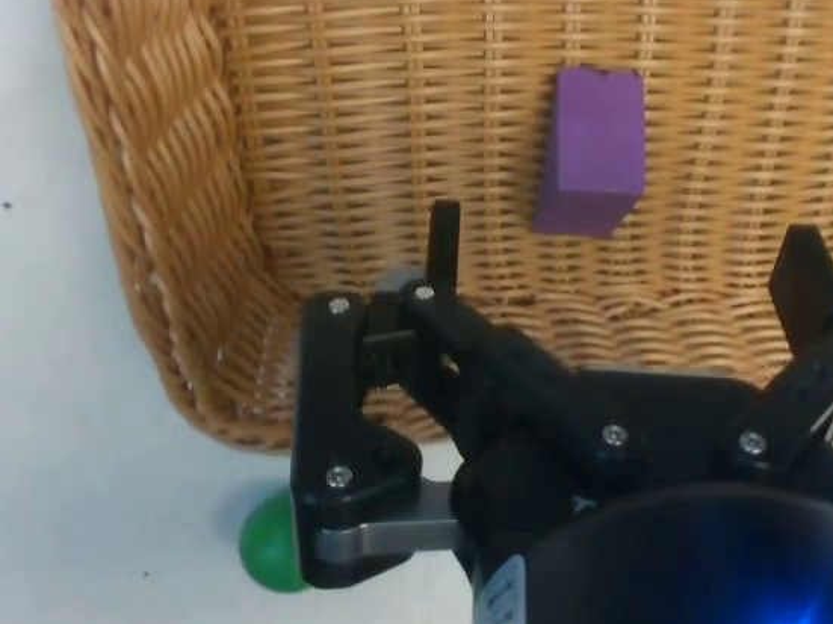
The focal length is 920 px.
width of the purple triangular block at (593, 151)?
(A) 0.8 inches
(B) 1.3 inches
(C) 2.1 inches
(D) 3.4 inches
(B)
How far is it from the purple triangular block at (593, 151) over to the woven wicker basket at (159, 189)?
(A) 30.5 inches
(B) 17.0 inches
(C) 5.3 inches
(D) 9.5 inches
(C)
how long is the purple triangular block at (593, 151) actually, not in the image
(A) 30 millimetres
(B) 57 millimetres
(B)
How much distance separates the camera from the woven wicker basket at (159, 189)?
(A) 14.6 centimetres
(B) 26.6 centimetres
(B)
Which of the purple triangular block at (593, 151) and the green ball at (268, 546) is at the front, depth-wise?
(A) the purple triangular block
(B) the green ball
(A)
